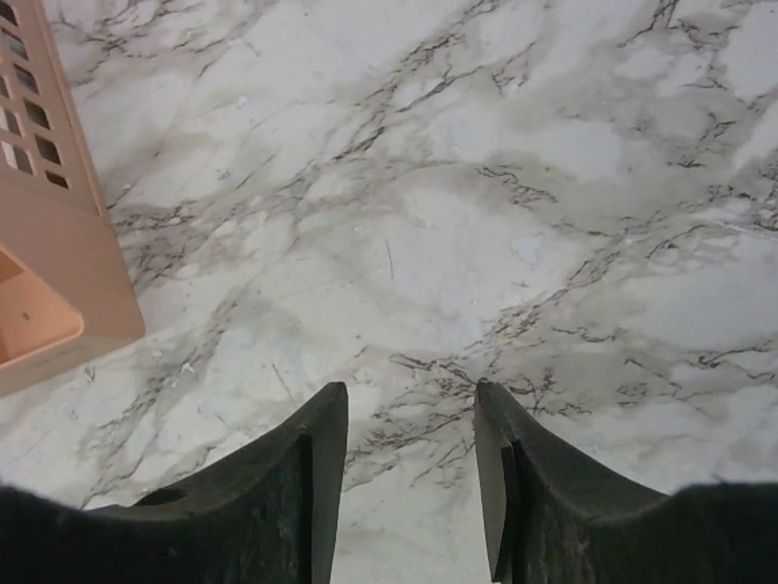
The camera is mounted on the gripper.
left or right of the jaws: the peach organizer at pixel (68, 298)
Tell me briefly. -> Left, judging by the image.
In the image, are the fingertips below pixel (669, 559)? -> No.
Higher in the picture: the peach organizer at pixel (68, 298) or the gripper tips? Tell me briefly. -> The peach organizer at pixel (68, 298) is higher in the picture.
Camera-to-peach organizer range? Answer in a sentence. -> It's about 23.8 centimeters away.
